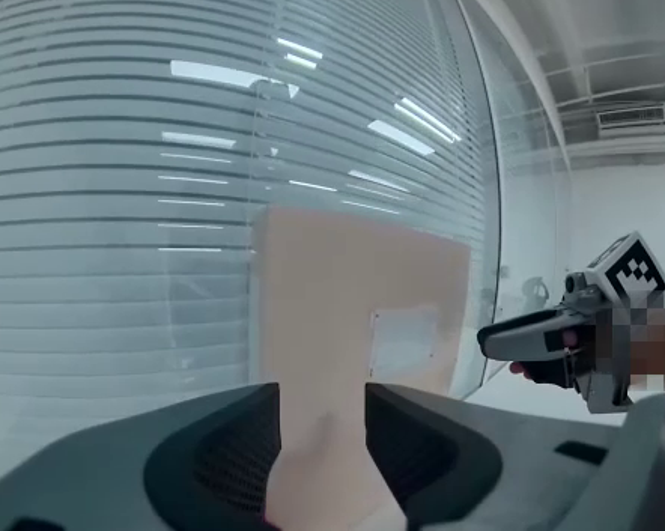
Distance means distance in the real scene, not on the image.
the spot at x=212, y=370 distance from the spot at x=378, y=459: 6.4 inches
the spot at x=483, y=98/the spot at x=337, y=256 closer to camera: the spot at x=337, y=256
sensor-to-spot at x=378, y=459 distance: 3.2 inches
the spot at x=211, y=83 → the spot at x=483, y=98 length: 25.3 inches
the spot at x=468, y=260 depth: 9.7 inches
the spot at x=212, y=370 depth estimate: 7.1 inches
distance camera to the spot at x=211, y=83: 6.4 inches
